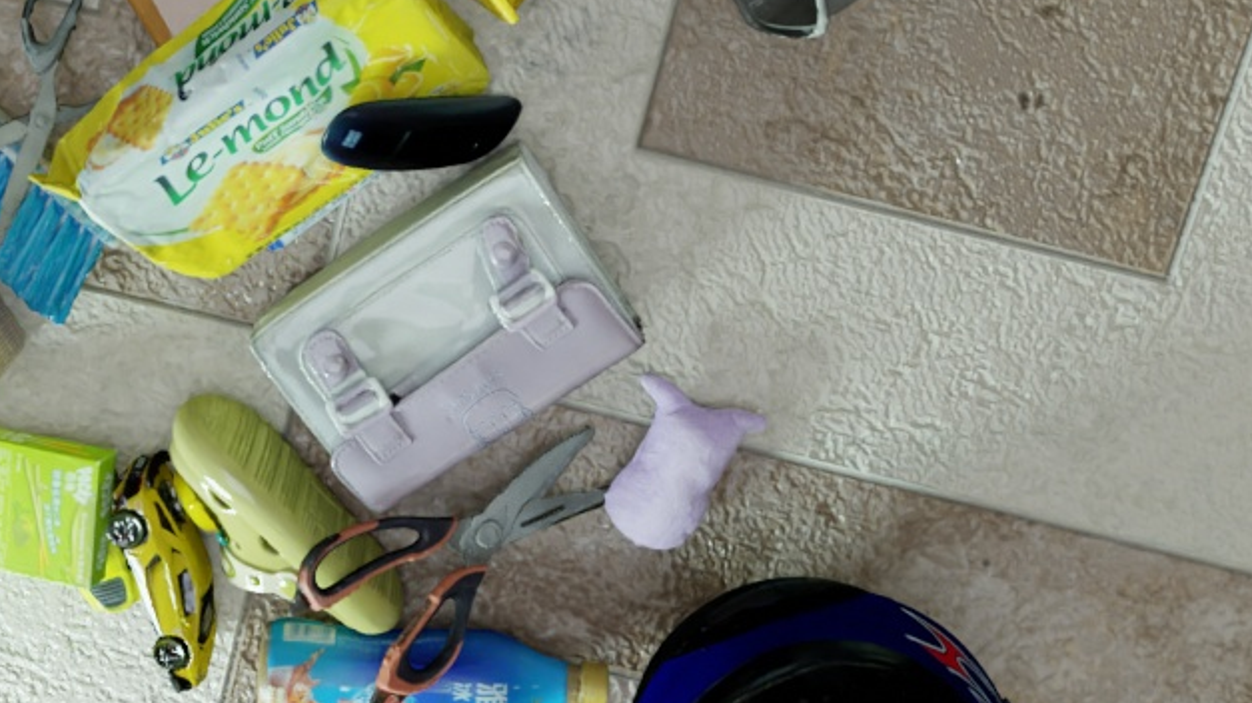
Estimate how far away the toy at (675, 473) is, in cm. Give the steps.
Endpoints: (702, 404), (646, 549)
True span ≈ 9.6 cm
Apparent span = √((702 − 646)² + (549 − 404)²) = 155 px
Focal length ≈ 1830 px
Depth = focal length × true span / apparent span = 1830 × 9.6 / 155 = 113.3 cm
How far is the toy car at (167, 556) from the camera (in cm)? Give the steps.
Endpoints: (127, 467), (207, 675)
True span ≈ 13.9 cm
Apparent span = √((207 − 127)² + (675 − 467)²) = 223 px
Depth = focal length × true span / apparent span = 1830 × 13.9 / 223 = 114.1 cm
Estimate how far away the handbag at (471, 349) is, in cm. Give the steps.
Endpoints: (301, 421), (587, 239)
True span ≈ 20.2 cm
Apparent span = √((587 − 301)² + (421 − 239)²) = 339 px
Depth = focal length × true span / apparent span = 1830 × 20.2 / 339 = 109.0 cm
